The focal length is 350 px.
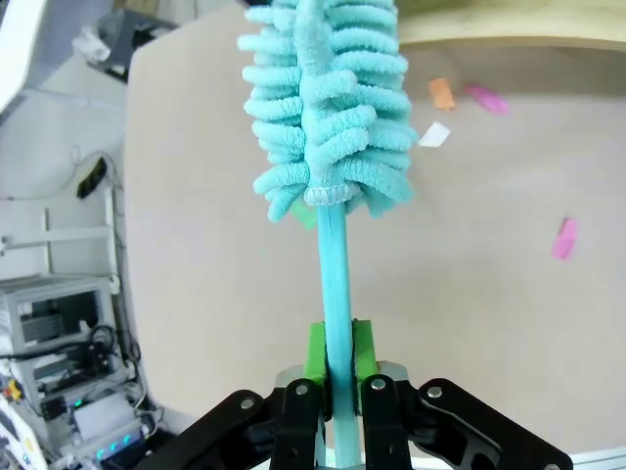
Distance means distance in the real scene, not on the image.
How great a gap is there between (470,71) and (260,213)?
0.288 metres

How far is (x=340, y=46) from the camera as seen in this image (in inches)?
4.69

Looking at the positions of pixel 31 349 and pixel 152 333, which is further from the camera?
pixel 31 349

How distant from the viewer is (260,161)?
41.5cm

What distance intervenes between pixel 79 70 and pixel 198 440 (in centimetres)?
280.4

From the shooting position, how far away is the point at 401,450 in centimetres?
7.7

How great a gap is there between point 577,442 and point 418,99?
0.442m

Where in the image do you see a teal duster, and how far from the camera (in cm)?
(329, 109), 11.9 cm

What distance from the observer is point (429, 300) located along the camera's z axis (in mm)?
354

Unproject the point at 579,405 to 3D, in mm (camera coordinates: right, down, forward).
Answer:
(298, 187, 291)

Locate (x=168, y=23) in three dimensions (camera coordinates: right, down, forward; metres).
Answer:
(-0.760, -1.121, 1.482)

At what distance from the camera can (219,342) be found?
46.3cm

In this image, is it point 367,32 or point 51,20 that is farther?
point 51,20

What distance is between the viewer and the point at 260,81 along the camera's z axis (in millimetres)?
124

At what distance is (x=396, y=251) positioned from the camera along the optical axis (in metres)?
0.364

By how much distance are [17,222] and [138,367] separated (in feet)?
6.875

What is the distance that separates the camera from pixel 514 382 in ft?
1.059

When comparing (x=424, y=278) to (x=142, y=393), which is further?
(x=142, y=393)
